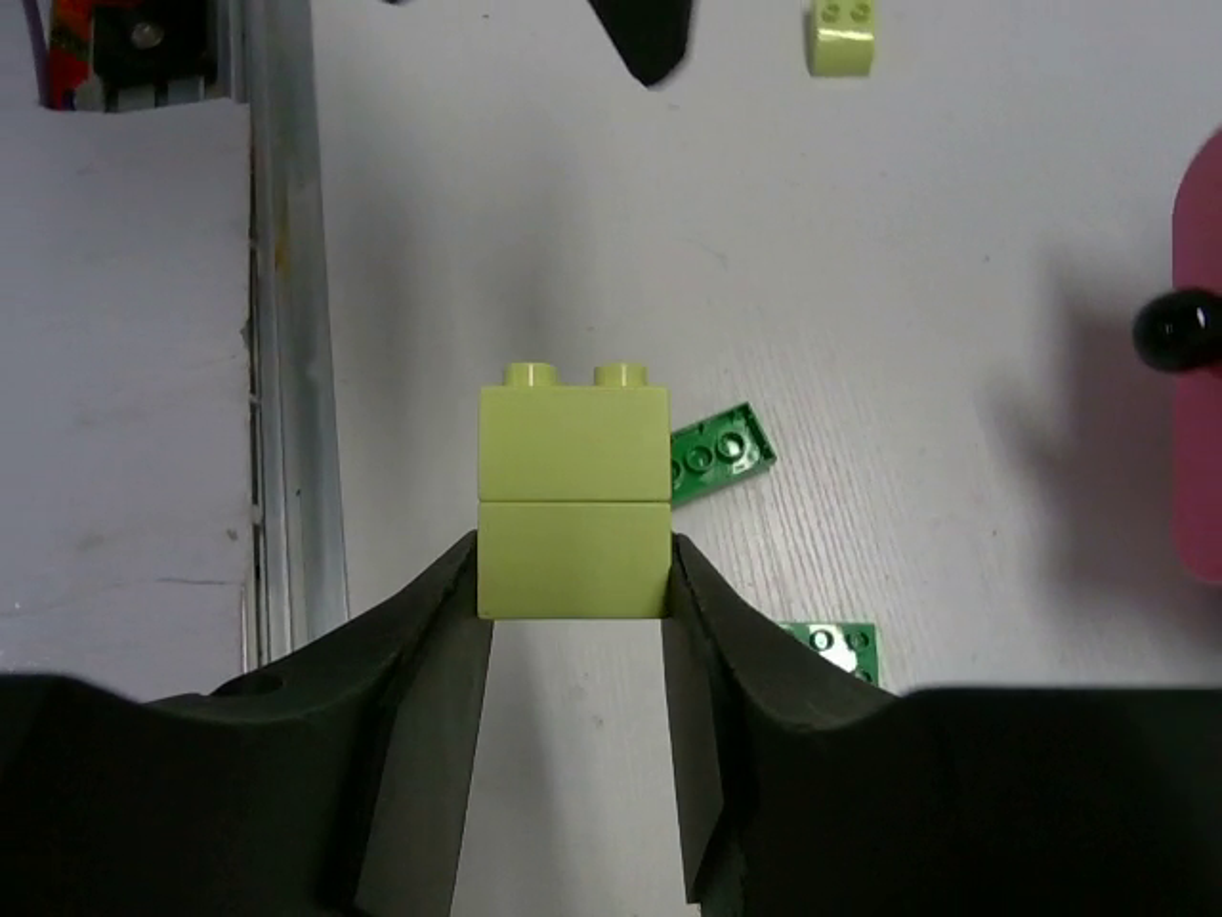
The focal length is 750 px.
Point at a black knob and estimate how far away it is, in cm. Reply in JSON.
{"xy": [1177, 329], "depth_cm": 25.9}
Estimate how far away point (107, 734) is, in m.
0.04
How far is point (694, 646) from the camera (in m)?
0.10
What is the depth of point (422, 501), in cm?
36.1
